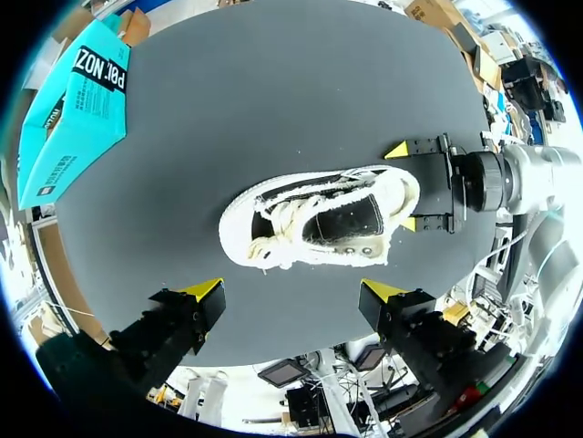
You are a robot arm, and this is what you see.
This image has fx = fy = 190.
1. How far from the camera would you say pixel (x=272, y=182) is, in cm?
22.5 cm
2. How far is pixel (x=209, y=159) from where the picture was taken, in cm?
23.0 cm
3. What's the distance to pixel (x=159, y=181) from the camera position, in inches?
8.9 in
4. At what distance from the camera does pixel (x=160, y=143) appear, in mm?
216 mm
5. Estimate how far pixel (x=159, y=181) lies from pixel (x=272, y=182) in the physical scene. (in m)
0.167 m
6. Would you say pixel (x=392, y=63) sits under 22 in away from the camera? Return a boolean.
true
